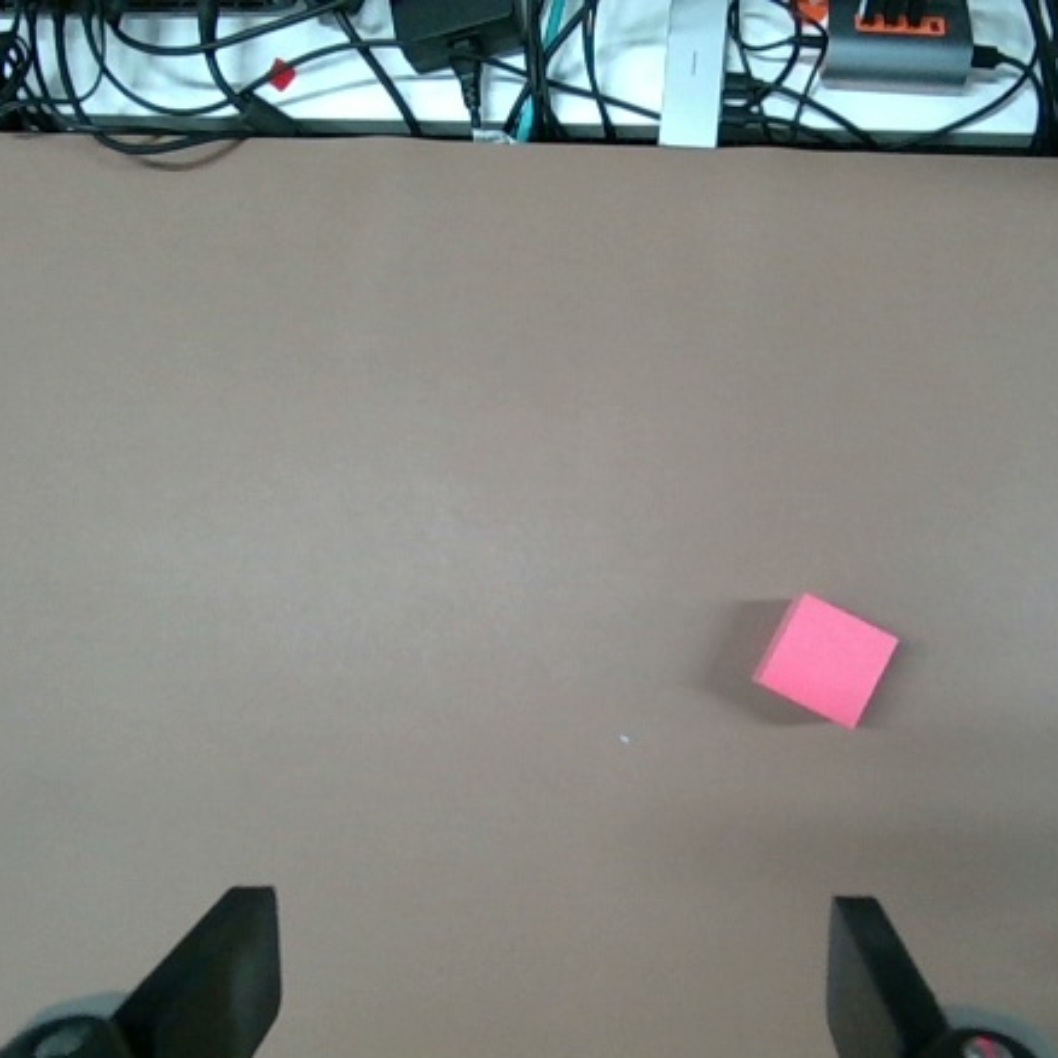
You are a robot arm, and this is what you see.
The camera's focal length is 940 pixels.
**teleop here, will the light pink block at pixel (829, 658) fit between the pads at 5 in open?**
yes

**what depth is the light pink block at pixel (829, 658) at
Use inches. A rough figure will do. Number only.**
21

